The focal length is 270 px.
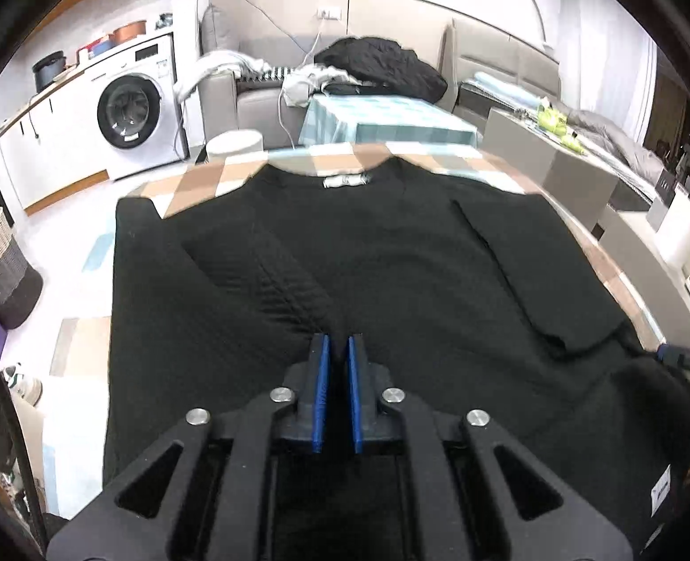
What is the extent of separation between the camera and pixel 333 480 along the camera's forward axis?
0.120 m

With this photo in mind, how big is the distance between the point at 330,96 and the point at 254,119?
0.456 m

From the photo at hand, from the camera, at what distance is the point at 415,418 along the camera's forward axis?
0.224 ft

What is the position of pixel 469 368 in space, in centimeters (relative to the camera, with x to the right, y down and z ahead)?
(8.9, 6.3, 17.2)

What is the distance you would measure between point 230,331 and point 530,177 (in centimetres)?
96.0

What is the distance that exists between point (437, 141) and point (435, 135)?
0.032m

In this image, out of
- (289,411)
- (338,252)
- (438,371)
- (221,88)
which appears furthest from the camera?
(221,88)

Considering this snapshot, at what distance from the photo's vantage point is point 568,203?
0.542 meters

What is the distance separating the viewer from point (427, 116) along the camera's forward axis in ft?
3.534

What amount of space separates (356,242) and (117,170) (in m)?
2.192

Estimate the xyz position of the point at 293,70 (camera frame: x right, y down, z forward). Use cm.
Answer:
(-34.1, -140.3, 139.2)

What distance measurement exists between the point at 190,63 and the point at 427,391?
75.86 inches

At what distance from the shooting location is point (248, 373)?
0.154m

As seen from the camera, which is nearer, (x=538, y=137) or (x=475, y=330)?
(x=475, y=330)

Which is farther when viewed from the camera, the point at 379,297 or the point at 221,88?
the point at 221,88

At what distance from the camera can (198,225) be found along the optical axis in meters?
0.244

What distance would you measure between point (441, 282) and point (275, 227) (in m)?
0.163

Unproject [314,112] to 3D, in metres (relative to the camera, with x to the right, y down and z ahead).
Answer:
(-0.158, -0.883, 1.228)

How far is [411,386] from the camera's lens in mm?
159

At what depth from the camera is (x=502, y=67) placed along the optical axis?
67.93 inches

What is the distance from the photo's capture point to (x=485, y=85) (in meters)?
1.750

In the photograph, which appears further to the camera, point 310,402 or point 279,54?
point 279,54

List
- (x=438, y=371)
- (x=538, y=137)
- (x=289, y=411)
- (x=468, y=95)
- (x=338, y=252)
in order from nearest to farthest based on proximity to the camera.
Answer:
(x=289, y=411) < (x=438, y=371) < (x=338, y=252) < (x=538, y=137) < (x=468, y=95)
